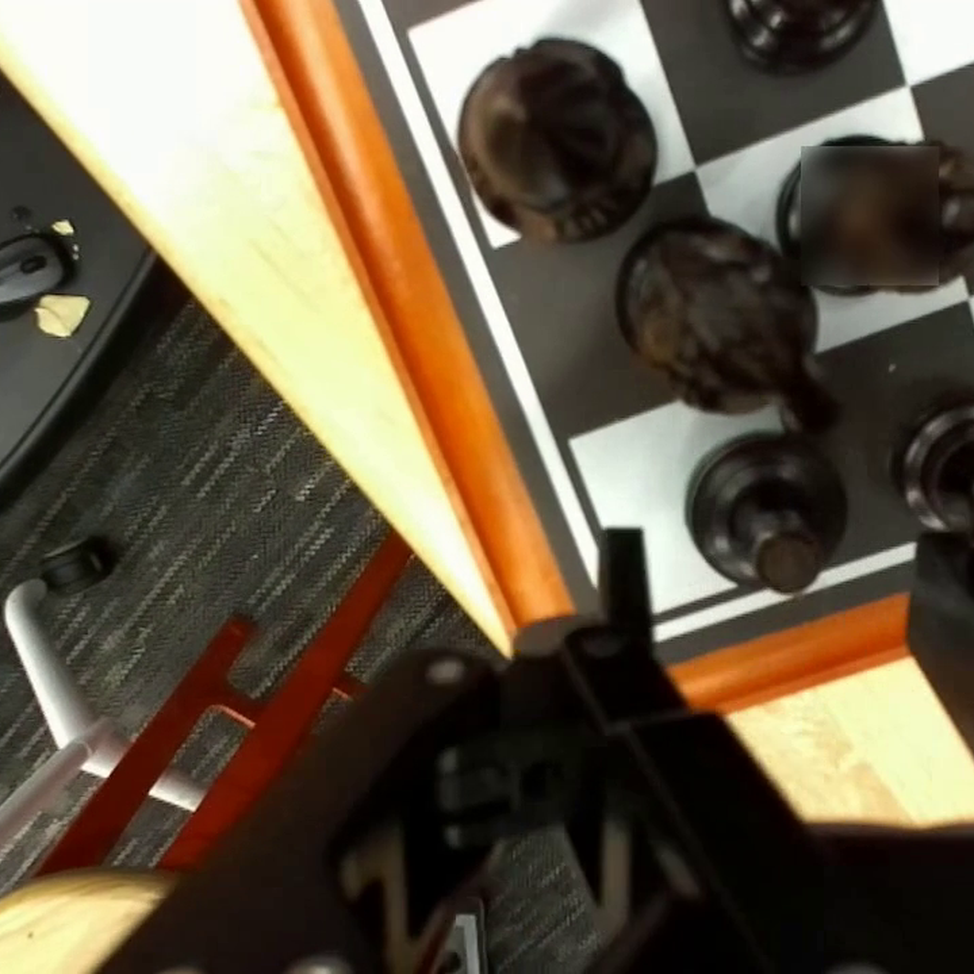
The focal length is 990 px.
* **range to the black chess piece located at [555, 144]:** 11 centimetres
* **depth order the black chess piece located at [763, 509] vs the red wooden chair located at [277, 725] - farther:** the red wooden chair
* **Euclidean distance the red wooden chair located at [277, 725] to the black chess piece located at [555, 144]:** 84 centimetres
